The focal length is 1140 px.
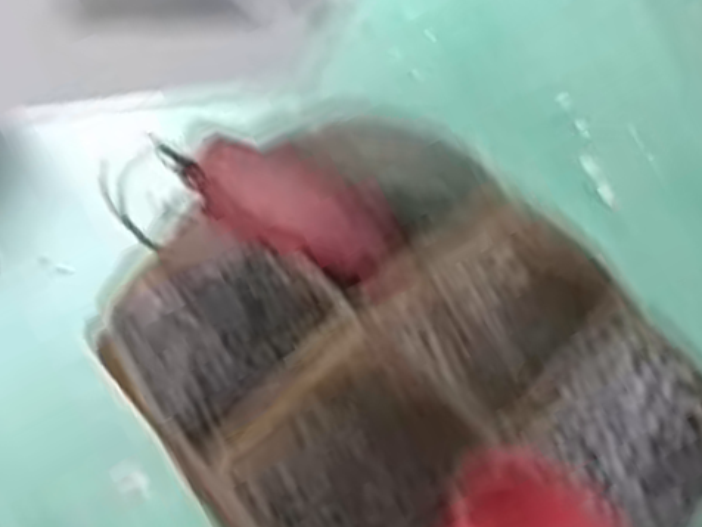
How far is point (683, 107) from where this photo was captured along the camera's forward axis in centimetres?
132.5

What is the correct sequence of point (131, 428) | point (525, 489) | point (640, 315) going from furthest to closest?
1. point (131, 428)
2. point (640, 315)
3. point (525, 489)

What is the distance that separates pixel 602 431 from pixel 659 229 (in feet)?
1.987

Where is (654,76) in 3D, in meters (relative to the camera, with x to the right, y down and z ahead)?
(0.363, -0.225, 1.338)

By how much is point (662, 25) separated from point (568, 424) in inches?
29.86

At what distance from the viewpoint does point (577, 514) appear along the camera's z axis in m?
0.672

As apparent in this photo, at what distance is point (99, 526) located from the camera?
1249 millimetres

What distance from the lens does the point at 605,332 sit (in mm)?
745

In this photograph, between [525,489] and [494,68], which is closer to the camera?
[525,489]

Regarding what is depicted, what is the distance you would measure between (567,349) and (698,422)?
0.100m

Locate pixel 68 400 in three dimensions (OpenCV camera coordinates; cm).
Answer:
(-30.8, 15.0, 129.6)

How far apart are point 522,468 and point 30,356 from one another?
2.508 ft

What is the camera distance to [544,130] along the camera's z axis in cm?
135.3

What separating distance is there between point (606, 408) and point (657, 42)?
72.8 centimetres

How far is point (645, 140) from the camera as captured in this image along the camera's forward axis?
4.343 feet

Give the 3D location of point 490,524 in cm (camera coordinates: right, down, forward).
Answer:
(8.3, 15.5, 67.6)

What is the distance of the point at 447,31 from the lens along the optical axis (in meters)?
1.383

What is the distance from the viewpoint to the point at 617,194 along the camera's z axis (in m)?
1.320

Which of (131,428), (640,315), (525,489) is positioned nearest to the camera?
(525,489)

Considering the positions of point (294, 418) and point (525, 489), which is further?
point (294, 418)

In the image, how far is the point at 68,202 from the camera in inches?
52.09

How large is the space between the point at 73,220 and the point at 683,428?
801mm

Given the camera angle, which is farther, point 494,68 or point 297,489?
point 494,68
